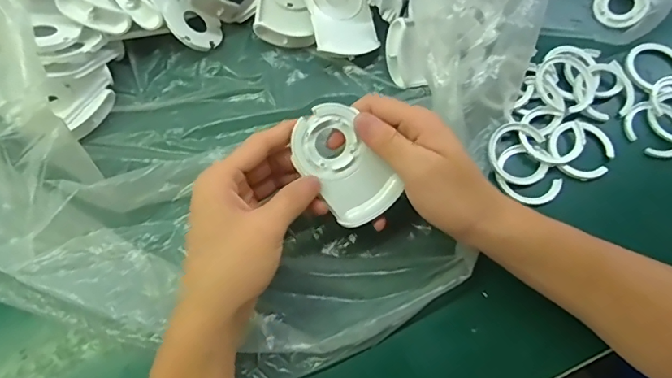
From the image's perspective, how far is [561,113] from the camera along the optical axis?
1.316 feet

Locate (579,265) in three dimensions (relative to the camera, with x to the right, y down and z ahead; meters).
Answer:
(0.149, 0.047, 0.298)

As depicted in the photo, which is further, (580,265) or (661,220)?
(661,220)

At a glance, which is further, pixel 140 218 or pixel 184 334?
pixel 140 218

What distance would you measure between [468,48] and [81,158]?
32.6 centimetres

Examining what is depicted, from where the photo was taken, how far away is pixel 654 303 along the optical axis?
0.969 feet

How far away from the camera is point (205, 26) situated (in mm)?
420

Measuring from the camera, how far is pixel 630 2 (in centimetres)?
44.2

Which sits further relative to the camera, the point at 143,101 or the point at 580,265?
the point at 143,101

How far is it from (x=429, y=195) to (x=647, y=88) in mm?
260

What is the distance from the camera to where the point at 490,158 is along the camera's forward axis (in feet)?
1.266

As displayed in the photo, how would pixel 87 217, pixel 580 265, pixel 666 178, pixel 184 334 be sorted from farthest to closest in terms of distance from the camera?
1. pixel 666 178
2. pixel 87 217
3. pixel 580 265
4. pixel 184 334

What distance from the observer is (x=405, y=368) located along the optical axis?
34.0cm

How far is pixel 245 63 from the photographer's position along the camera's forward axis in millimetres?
416

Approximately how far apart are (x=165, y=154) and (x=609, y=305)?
336 mm

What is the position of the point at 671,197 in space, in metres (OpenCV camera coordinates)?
(0.271, 0.006, 0.392)

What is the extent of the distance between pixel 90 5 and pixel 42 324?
0.251m

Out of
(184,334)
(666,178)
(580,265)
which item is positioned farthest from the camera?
(666,178)

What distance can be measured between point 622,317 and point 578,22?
0.280 metres

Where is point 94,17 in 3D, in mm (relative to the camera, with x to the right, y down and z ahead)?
(-200, -142, 379)

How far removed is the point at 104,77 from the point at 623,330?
0.431 meters

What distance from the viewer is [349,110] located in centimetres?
31.6

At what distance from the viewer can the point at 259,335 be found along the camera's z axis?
1.061ft
